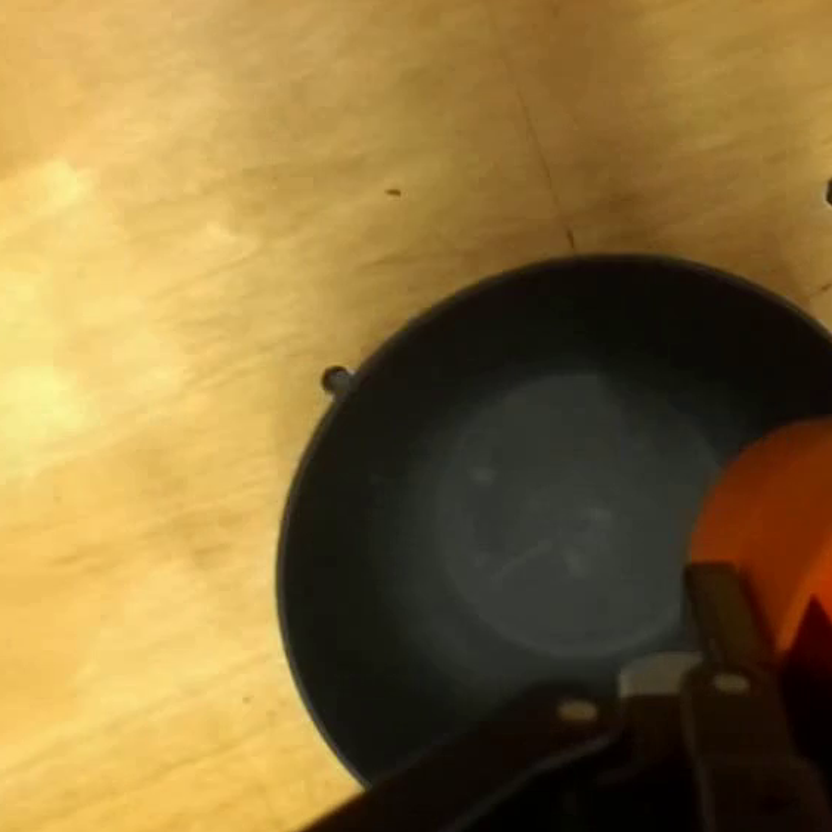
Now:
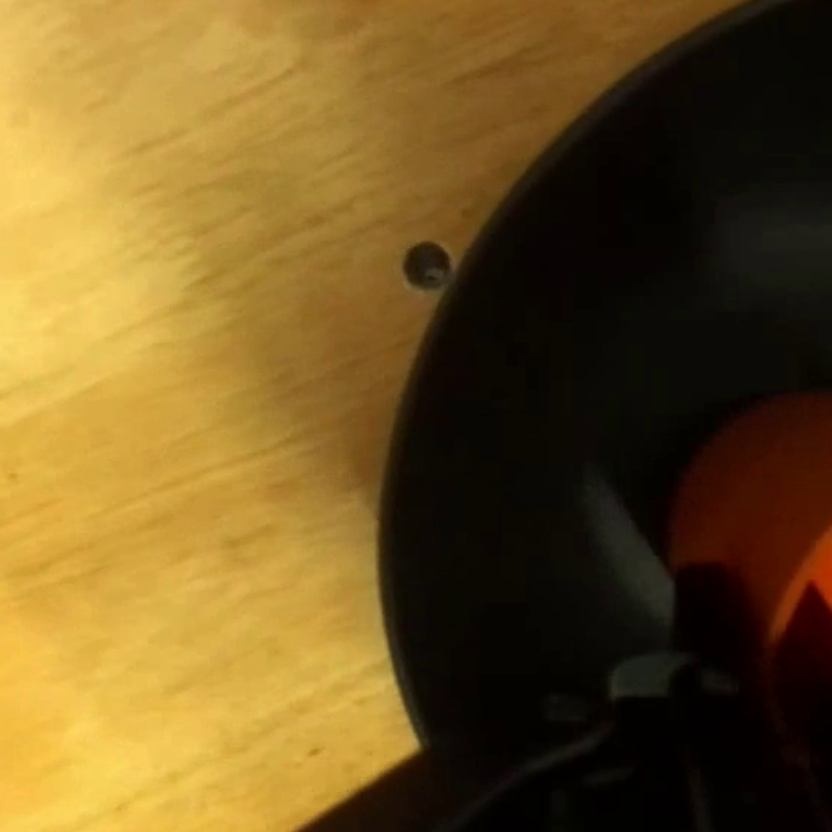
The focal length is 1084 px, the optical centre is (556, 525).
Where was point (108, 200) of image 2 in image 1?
[132, 327]
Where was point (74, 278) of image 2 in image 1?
[107, 374]
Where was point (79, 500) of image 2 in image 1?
[99, 516]
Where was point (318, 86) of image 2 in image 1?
[272, 264]
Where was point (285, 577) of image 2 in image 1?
[234, 577]
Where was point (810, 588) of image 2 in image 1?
on the gripper
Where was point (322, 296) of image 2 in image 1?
[268, 395]
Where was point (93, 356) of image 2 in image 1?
[116, 425]
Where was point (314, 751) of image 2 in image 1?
[247, 698]
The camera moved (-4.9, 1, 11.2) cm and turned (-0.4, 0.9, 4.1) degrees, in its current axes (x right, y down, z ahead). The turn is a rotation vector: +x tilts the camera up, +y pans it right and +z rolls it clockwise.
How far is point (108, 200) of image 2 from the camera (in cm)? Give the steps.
Match in image 1: (132, 327)
Lens distortion: small
Without the rotation = (132, 327) rotated by (0.4, -0.9, -4.1) degrees = (98, 350)
Shift in y = 350 − 200 = 150 px
Pixels from centre = 350 − 525 = -175 px
Depth = (focal length × move down − pixels from centre × move ahead) ÷ shift = (1084 × 1 − (-175) × 11.2) ÷ 150 = (1084 − (-1960)) ÷ 150 = 3044 ÷ 150 = 20.3 cm
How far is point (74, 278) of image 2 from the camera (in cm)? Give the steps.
Match in image 1: (107, 374)
Lens distortion: small
Without the rotation = (107, 374) rotated by (0.4, -0.9, -4.1) degrees = (76, 399)
Shift in y = 399 − 278 = 121 px
Pixels from centre = 399 − 525 = -126 px
Depth = (focal length × move down − pixels from centre × move ahead) ÷ shift = (1084 × 1 − (-126) × 11.2) ÷ 121 = (1084 − (-1411.2)) ÷ 121 = 2495.2 ÷ 121 = 20.6 cm
